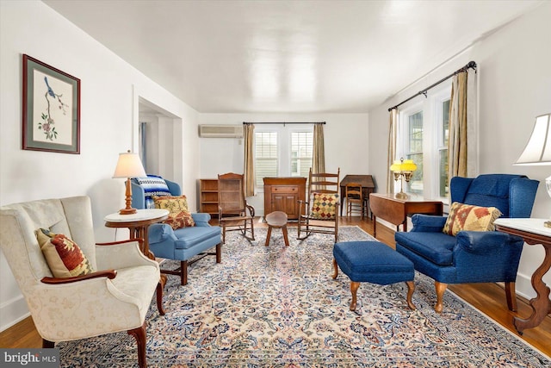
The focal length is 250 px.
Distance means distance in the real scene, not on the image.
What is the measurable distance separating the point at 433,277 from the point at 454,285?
0.68 meters

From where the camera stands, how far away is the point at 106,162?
2793mm

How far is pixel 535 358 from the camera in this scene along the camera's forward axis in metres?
1.43

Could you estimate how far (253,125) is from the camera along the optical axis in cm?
587

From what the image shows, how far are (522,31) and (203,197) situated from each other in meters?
5.36

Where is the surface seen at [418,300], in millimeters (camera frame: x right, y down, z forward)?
(1201, 974, 2104)

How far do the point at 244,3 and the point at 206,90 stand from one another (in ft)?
7.97

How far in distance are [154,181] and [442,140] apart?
3930 millimetres

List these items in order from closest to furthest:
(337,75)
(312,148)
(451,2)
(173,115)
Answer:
(451,2), (337,75), (173,115), (312,148)

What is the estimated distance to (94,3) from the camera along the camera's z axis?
6.67 feet

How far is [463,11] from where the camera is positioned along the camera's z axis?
2.17 meters

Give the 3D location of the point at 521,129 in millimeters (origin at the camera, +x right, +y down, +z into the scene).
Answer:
(2200, -486, 2248)

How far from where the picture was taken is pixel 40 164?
79.5 inches

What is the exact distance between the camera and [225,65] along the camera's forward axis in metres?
3.25

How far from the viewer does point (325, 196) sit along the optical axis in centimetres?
397

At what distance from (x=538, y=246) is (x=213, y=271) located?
2989 millimetres

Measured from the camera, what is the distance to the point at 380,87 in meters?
4.14

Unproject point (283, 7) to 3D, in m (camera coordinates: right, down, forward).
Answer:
(0.07, -1.46, 2.07)

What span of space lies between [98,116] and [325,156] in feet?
14.9

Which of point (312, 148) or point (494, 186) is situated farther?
point (312, 148)

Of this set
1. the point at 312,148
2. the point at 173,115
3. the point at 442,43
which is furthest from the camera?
the point at 312,148

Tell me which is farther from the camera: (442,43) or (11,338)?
(442,43)

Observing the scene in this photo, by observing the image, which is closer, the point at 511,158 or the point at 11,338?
the point at 11,338
